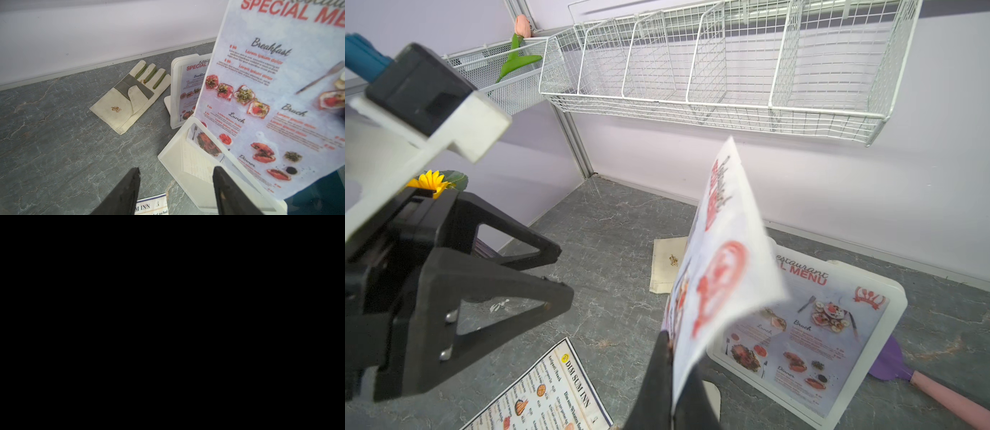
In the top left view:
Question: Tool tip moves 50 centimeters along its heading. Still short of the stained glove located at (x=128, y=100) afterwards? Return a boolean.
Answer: False

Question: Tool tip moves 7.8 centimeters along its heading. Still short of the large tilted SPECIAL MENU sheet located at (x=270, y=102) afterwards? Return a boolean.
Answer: False

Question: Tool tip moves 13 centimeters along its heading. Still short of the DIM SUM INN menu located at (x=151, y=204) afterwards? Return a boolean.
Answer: False

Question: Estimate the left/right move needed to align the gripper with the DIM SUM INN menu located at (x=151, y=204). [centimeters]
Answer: 5.6 centimeters left.

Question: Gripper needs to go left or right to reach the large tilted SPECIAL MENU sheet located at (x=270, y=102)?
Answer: Right.

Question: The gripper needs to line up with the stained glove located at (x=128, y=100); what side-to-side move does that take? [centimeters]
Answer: 14.8 centimeters left.

